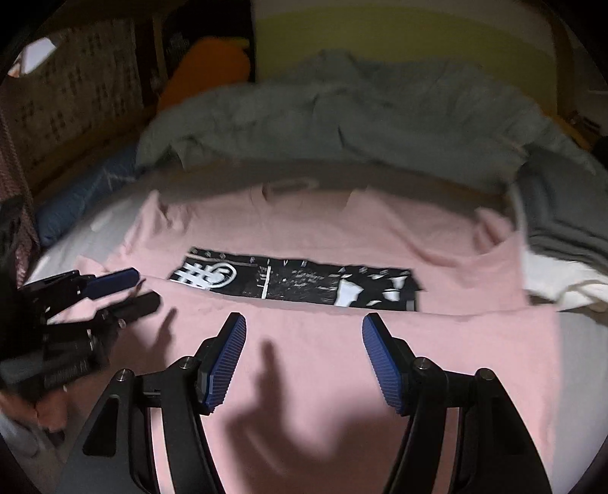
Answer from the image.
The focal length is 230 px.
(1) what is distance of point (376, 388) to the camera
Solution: approximately 12.4 centimetres
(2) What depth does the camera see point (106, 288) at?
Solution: approximately 13.9 centimetres
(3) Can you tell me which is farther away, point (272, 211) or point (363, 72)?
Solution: point (363, 72)
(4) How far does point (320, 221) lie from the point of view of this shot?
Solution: approximately 27.4 centimetres
